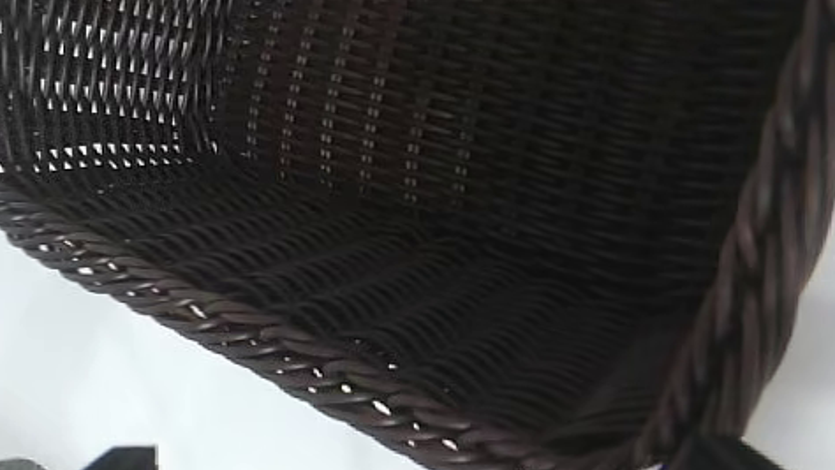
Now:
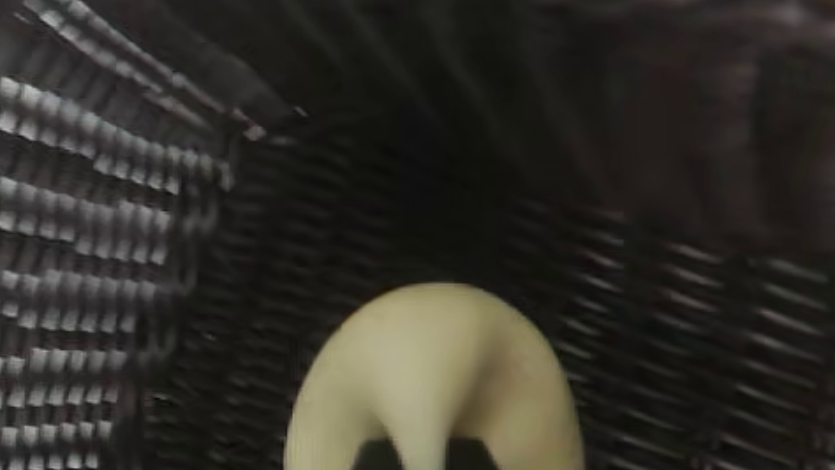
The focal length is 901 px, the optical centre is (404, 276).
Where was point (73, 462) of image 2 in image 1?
[160, 118]
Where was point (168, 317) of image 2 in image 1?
[217, 19]
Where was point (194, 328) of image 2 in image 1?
[235, 29]
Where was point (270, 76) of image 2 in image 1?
out of view
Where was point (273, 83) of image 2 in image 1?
out of view
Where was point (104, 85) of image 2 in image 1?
out of view
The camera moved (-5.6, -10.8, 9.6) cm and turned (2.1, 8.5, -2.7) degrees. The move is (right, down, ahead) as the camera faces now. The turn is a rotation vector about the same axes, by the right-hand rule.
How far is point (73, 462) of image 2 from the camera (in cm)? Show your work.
In image 1: (160, 118)
Lens distortion: small
With the camera's turn undone = (160, 118) rotated by (-2.1, -8.5, 2.7) degrees = (19, 129)
Disparity in y = 129 − 462 = -333 px
Pixels from centre = 129 − 276 = -147 px
Depth = (focal length × move down − pixels from centre × move ahead) / disparity = (901 × (-10.8) − (-147) × 9.6) / (-333) = (-9730.8 − (-1411.2)) / (-333) = -8319.6 / (-333) = 25.0 cm
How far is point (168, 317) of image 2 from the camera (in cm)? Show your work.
In image 1: (217, 19)
Lens distortion: small
With the camera's turn undone = (217, 19) rotated by (-2.1, -8.5, 2.7) degrees = (87, 32)
Disparity in y = 32 − 317 = -285 px
Pixels from centre = 32 − 276 = -244 px
Depth = (focal length × move down − pixels from centre × move ahead) / disparity = (901 × (-10.8) − (-244) × 9.6) / (-285) = (-9730.8 − (-2342.4)) / (-285) = -7388.4 / (-285) = 25.9 cm
